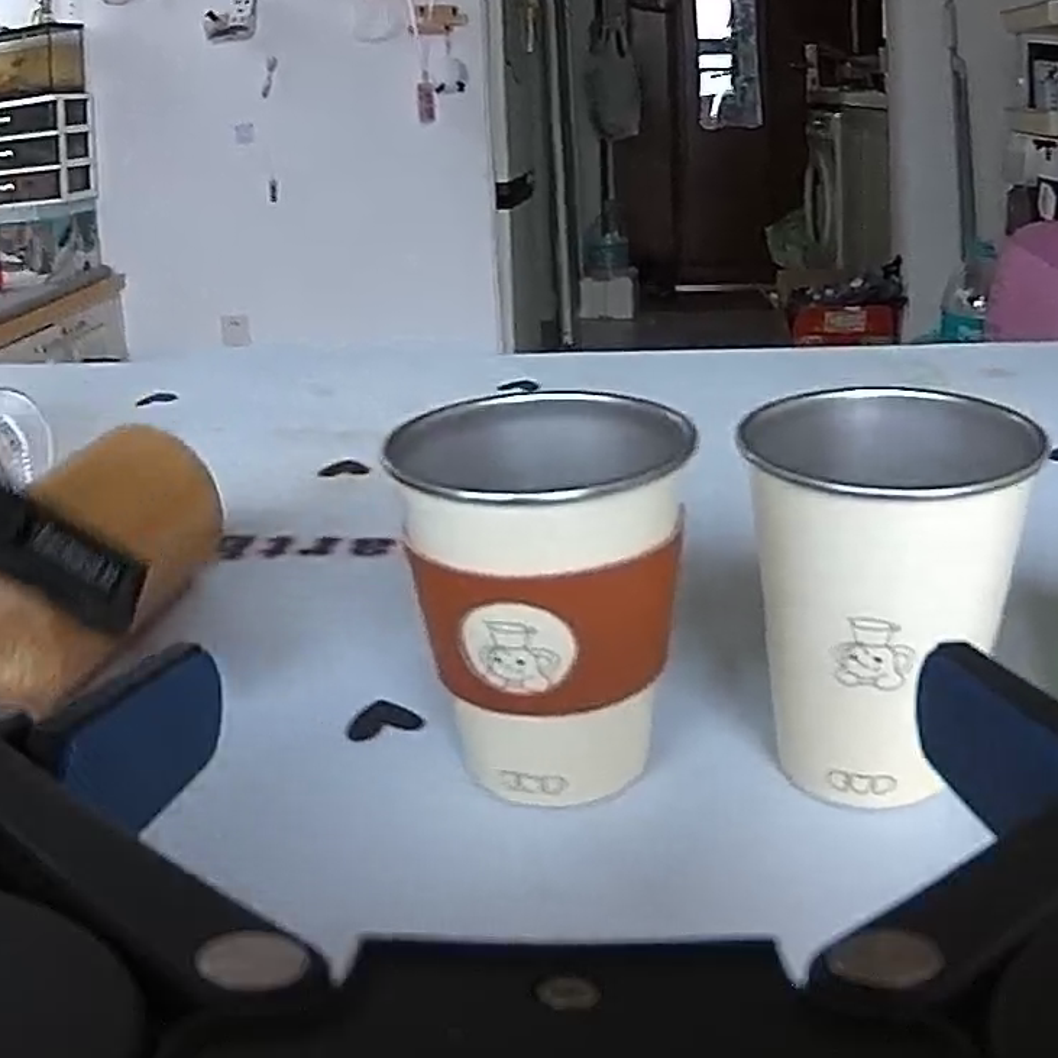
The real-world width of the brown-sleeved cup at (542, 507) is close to 66 mm.
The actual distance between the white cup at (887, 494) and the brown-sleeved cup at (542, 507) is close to 78 mm.
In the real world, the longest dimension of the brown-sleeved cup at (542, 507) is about 115 mm.
